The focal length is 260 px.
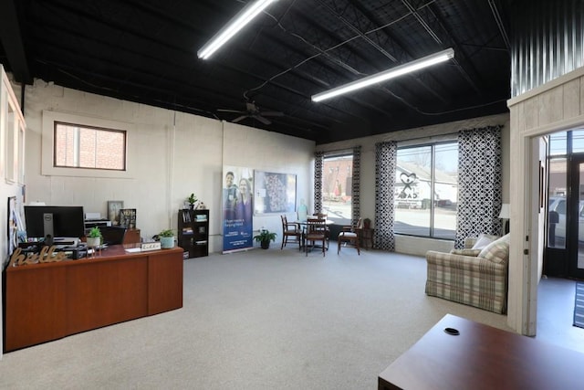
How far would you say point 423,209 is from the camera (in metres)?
6.55

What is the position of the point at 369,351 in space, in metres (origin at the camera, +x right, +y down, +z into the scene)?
(0.73, 1.48, 2.46)

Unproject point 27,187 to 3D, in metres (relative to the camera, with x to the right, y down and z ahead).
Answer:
(-4.52, -0.13, 4.45)

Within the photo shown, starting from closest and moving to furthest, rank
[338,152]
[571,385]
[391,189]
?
[571,385] → [391,189] → [338,152]

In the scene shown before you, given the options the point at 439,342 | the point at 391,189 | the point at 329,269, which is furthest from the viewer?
the point at 391,189

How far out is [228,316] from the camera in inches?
123

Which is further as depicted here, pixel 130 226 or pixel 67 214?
pixel 130 226

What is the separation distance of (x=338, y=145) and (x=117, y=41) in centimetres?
609

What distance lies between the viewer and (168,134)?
19.7 ft

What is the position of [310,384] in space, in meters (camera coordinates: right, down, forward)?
(0.14, 1.47, 2.01)

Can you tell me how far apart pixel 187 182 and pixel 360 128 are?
197 inches

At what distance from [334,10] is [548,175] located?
5.11m

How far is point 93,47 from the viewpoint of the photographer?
3.86 m

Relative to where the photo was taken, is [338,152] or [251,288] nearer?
[251,288]

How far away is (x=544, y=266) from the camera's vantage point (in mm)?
5012

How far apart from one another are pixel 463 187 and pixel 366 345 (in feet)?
15.1

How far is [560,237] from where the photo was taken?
4.90 meters

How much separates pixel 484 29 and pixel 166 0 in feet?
13.4

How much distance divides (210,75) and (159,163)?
2.38m

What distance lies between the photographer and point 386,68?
14.8ft

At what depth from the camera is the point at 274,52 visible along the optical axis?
402 cm

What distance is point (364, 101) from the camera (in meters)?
6.13

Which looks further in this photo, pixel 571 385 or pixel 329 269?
pixel 329 269
